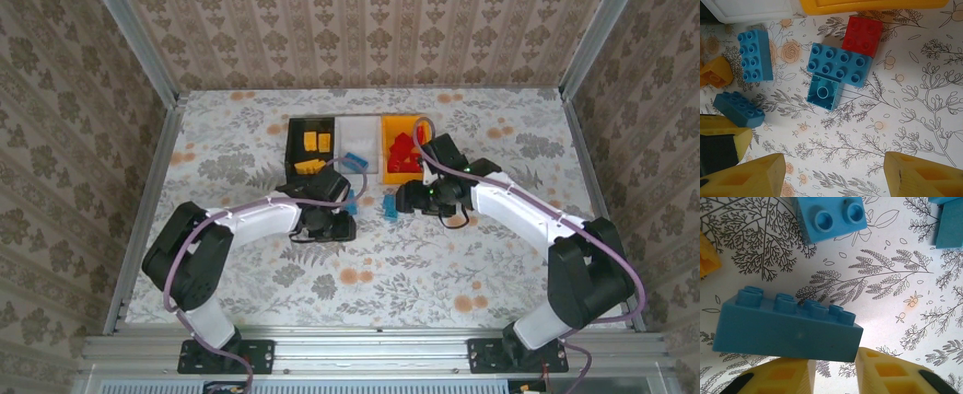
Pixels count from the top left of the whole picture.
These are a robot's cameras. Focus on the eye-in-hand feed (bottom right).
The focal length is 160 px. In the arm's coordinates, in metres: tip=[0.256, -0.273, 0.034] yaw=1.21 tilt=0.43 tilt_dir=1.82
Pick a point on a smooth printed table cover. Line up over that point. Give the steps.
Smooth printed table cover: at (885, 279)
Where the gripper would land: (836, 354)
Offset right in the image ≈ 0.046 m
Offset up in the image ≈ 0.040 m
Image right, in the arm's axes = (cos(yaw), sin(yaw)) = (cos(1.21), sin(1.21)) = (0.353, 0.936)
Image up, in the arm's axes = (-sin(yaw), cos(yaw)) = (-0.936, 0.353)
Move = offset right × image right + offset up × image up = 0.046 × (0.353, 0.936) + 0.040 × (-0.936, 0.353) = (-0.021, 0.057) m
Goal = tip + move = (0.256, -0.273) + (-0.021, 0.057) = (0.235, -0.216) m
Length of the move = √((-0.021)² + 0.057²) = 0.061 m
Lined up already (within 0.02 m)? 0.061 ≥ 0.02, so no
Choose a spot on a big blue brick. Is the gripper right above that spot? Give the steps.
Big blue brick: at (786, 328)
Where the gripper would land: (836, 354)
Offset right in the image ≈ -0.027 m
Offset up in the image ≈ 0.025 m
Image right, in the arm's axes = (cos(yaw), sin(yaw)) = (cos(1.21), sin(1.21)) = (0.353, 0.936)
Image up, in the arm's axes = (-sin(yaw), cos(yaw)) = (-0.936, 0.353)
Move = offset right × image right + offset up × image up = -0.027 × (0.353, 0.936) + 0.025 × (-0.936, 0.353) = (-0.033, -0.016) m
Goal = tip + move = (0.256, -0.273) + (-0.033, -0.016) = (0.223, -0.289) m
Length of the move = √((-0.033)² + (-0.016)²) = 0.037 m
Lined up (within 0.02 m)? 0.037 ≥ 0.02, so no
